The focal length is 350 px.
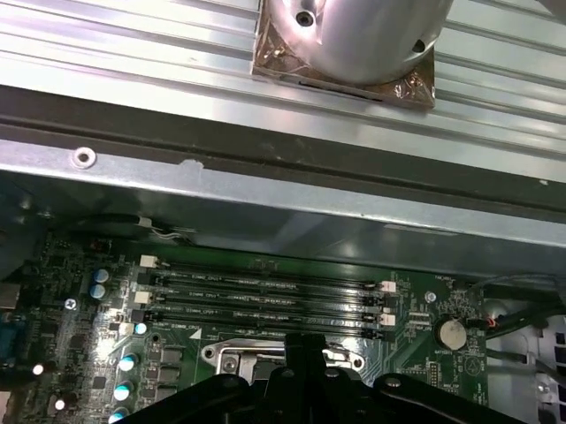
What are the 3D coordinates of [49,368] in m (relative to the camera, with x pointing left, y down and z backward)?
(0.128, 0.084, -0.191)

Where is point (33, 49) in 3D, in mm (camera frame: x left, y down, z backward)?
(181, -122, -253)

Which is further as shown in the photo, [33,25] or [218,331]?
[33,25]

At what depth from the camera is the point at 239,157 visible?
81mm

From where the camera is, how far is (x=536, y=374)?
259 millimetres

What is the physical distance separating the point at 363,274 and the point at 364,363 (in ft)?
0.187

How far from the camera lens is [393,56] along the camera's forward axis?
26.5cm

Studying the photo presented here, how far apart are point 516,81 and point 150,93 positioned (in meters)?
0.332

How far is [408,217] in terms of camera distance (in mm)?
87

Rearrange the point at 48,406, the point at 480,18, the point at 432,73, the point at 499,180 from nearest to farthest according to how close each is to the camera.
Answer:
1. the point at 499,180
2. the point at 48,406
3. the point at 432,73
4. the point at 480,18

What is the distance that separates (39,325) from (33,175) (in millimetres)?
162

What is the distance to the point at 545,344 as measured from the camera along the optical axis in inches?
10.47

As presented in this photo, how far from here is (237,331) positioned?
0.705 feet

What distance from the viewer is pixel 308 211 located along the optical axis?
0.273ft

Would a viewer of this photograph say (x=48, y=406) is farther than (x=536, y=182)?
Yes

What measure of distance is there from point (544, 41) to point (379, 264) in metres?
0.314

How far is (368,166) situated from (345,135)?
0.695 ft

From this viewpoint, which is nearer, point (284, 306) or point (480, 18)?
point (284, 306)

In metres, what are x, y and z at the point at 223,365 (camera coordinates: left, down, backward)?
(0.034, 0.088, -0.206)

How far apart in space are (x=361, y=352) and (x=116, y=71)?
267 mm

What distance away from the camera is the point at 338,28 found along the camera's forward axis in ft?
0.810

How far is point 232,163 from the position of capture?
8.1 cm

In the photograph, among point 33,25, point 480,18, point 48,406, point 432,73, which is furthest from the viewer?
point 480,18
